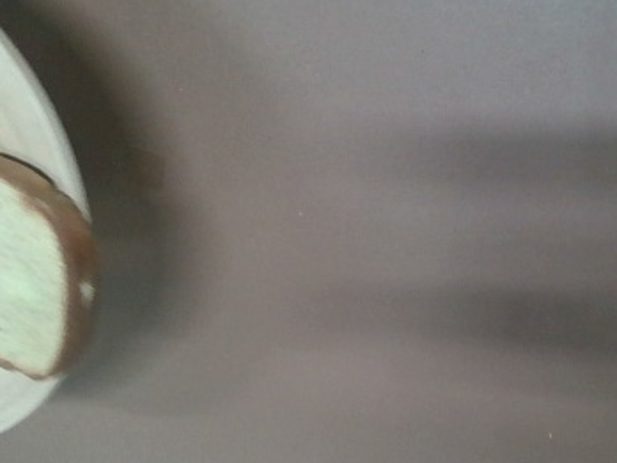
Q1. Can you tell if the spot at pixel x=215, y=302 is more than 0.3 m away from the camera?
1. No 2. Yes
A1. 2

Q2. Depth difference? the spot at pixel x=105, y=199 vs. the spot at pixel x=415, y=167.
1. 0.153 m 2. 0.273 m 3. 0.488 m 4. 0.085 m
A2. 4

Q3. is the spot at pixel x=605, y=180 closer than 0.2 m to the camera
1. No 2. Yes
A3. 1

